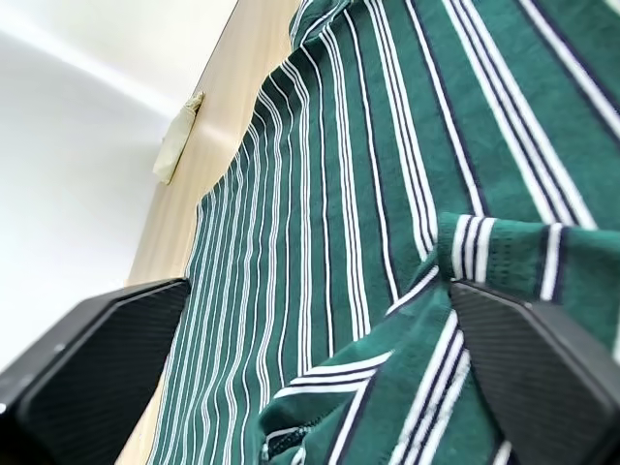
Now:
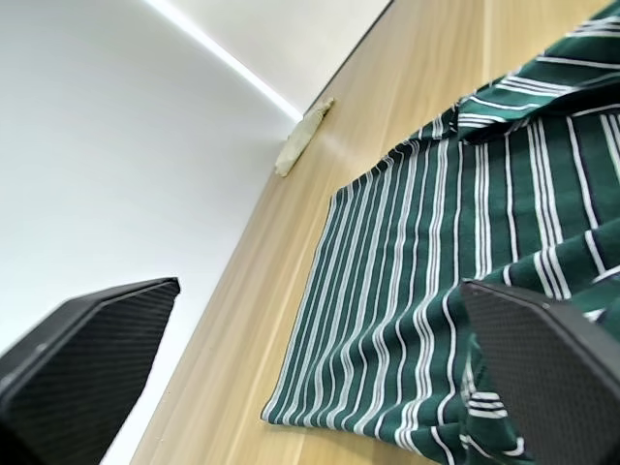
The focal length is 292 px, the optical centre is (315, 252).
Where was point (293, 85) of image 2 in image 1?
[160, 81]
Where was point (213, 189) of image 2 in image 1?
[83, 212]
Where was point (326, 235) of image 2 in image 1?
[196, 250]
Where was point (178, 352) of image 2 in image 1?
hidden
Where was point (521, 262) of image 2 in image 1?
moved
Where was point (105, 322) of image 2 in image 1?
on the gripper
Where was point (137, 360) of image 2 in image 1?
on the gripper
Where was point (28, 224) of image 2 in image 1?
out of view
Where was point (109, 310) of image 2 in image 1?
on the gripper
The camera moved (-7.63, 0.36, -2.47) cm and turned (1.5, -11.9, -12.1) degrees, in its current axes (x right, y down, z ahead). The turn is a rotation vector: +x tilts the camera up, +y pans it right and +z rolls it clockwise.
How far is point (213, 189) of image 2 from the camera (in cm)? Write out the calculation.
In image 1: (83, 212)
Lens distortion: small
Without the rotation = (83, 212) rotated by (-1.5, 11.9, 12.1) degrees = (180, 188)
Parallax in x = 180 − 213 = -33 px
Pixels from centre = 180 − 315 = -135 px
Depth = (focal length × move right − pixels from centre × move ahead) / parallax = (292 × (-7.63) − (-135) × (-2.47)) / (-33) = (-2227.96 − 333.45) / (-33) = -2561.41 / (-33) = 77.6 cm
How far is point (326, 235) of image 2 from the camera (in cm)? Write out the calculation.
In image 1: (196, 250)
Lens distortion: small
Without the rotation = (196, 250) rotated by (-1.5, 11.9, 12.1) degrees = (264, 240)
Parallax in x = 264 − 326 = -62 px
Pixels from centre = 264 − 315 = -51 px
Depth = (focal length × move right − pixels from centre × move ahead) / parallax = (292 × (-7.63) − (-51) × (-2.47)) / (-62) = (-2227.96 − 125.97) / (-62) = -2353.93 / (-62) = 38.0 cm
